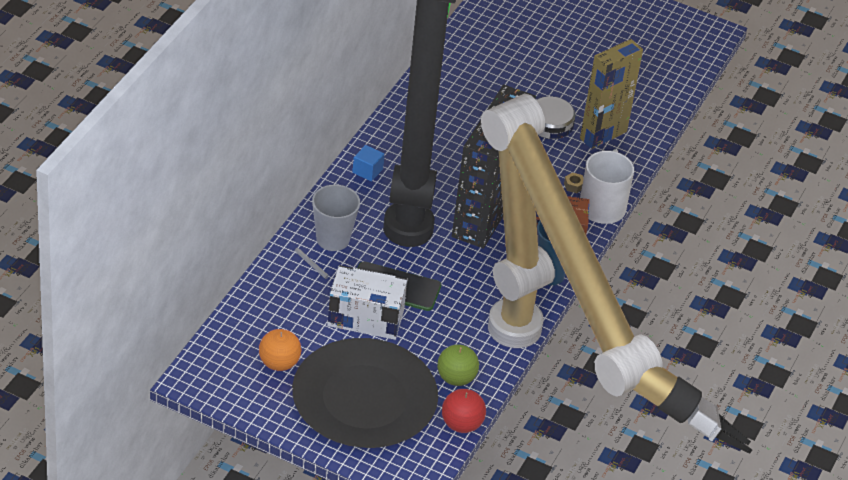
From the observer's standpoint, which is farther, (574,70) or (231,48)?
(574,70)

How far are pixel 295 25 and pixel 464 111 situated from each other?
1.135ft

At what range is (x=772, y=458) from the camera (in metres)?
4.96

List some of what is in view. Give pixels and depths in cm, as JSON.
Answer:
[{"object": "cup", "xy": [334, 215], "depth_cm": 421.4}]

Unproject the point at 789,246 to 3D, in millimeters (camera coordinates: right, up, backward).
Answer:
(808, -14, -5404)

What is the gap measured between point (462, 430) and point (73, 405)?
2.302 ft

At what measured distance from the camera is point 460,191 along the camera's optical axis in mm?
4161

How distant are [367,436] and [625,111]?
88.9 cm

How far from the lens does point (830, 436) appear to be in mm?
5017

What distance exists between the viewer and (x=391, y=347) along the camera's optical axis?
402.7 centimetres

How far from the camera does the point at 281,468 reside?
483.3cm

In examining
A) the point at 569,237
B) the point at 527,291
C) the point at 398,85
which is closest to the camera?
the point at 569,237

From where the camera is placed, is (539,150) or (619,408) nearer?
(539,150)

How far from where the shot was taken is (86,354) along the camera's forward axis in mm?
4114

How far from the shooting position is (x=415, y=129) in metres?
4.02

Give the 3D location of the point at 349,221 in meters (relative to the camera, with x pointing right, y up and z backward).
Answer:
(-0.126, 0.031, -4.142)

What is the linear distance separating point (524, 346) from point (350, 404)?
0.32 meters

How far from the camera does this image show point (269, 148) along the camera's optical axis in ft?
14.95
